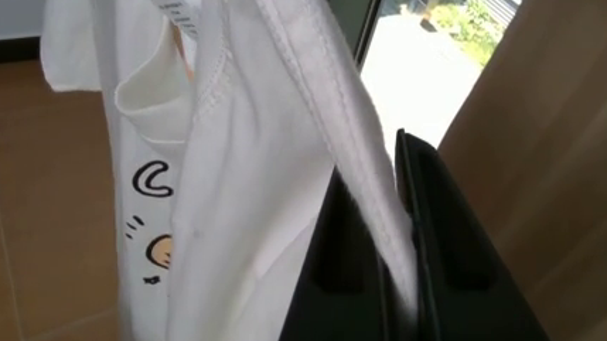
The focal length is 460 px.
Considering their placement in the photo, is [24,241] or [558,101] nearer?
[558,101]

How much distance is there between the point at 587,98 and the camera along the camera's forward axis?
576mm

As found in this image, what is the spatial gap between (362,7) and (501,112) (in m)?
0.67

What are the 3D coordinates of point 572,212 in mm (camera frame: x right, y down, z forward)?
(401, 64, 643)

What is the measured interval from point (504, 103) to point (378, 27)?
2.213 feet

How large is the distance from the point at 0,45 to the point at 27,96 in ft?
0.65

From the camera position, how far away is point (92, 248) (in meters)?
1.32

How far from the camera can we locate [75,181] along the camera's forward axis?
1457mm

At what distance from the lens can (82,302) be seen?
122.3 centimetres

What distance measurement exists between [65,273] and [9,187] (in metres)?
0.35

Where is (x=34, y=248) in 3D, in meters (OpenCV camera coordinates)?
(-0.714, 0.208, 1.301)

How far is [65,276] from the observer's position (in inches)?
49.66

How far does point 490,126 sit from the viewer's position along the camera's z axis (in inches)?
28.98

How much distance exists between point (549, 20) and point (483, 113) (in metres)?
0.19

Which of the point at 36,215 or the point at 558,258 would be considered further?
the point at 36,215

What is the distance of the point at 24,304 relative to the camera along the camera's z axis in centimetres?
119.9

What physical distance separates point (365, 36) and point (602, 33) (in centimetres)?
83.6

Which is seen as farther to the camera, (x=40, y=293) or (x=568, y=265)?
(x=40, y=293)

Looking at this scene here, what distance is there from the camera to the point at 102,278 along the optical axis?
127.3 centimetres

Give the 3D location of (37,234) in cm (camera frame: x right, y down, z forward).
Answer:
(-72.3, 17.4, 133.0)

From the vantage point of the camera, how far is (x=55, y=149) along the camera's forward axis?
1523 millimetres
